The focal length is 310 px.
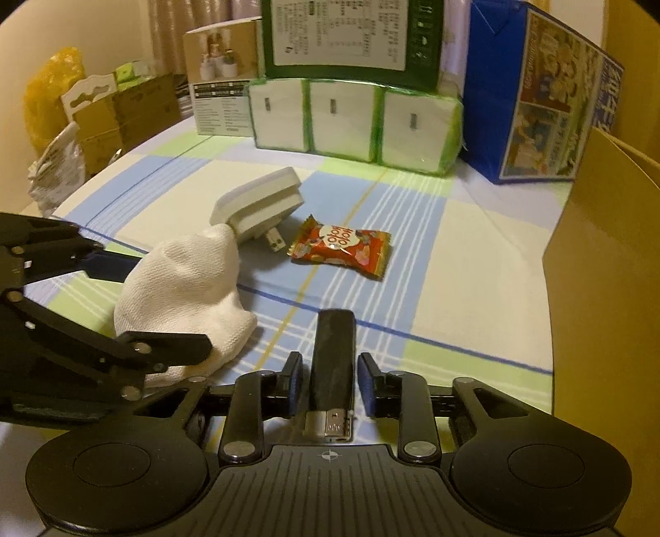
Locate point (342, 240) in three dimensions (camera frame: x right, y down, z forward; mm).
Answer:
(8, -32, 218)

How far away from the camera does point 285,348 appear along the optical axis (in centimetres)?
17.8

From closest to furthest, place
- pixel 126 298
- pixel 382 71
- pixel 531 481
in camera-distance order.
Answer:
pixel 531 481
pixel 126 298
pixel 382 71

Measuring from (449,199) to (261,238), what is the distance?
18.8cm

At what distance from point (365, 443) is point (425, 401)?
0.064 m

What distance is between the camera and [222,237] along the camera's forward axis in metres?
0.172

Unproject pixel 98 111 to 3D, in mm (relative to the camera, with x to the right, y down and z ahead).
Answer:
(-832, -624, 735)

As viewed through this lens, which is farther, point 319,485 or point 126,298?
point 126,298

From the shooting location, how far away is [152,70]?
941mm

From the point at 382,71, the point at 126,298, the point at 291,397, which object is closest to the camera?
the point at 291,397

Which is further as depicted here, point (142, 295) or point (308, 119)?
point (308, 119)

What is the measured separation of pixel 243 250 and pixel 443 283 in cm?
15.5

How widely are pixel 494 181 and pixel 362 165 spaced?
0.160 m

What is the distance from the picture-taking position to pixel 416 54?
23.7cm

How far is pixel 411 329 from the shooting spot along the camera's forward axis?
18.6 cm

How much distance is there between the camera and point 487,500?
39 mm

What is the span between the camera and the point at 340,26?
9.33 inches

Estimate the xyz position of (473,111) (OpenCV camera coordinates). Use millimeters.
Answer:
(175, -213, 306)

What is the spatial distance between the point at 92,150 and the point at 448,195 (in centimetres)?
121.9

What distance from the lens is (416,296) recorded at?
0.204m

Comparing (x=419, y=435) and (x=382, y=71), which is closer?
(x=419, y=435)

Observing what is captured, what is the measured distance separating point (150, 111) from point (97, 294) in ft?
3.659

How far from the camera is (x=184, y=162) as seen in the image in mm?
363
